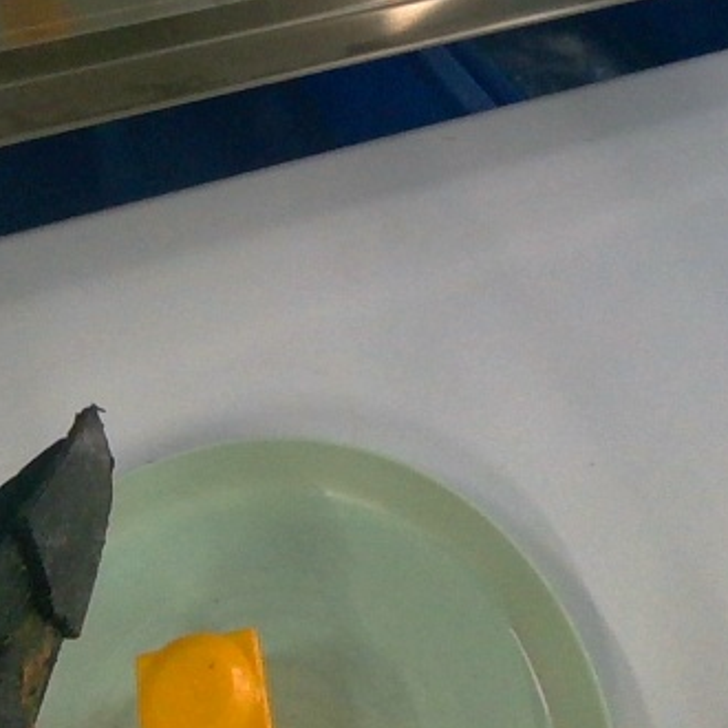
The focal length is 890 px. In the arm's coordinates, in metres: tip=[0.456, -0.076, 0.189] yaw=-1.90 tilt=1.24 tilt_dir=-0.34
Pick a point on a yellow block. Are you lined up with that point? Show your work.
Yellow block: pixel (206, 704)
Going straight down, the gripper lands: below the image
Gap right in the image ≈ -0.046 m
Gap up in the image ≈ 0.005 m
Image right, in the arm's axes = (cos(yaw), sin(yaw)) = (cos(-1.90), sin(-1.90)) = (-0.323, -0.946)
Image up, in the arm's axes = (-sin(yaw), cos(yaw)) = (0.946, -0.323)
Move = gap right × image right + gap up × image up = -0.046 × (-0.323, -0.946) + 0.005 × (0.946, -0.323) = (0.020, 0.042) m
Target = tip + move = (0.456, -0.076) + (0.020, 0.042) = (0.476, -0.034) m
Length of the move = √(0.020² + 0.042²) = 0.047 m
Lined up (within 0.02 m)? 0.047 ≥ 0.02, so no
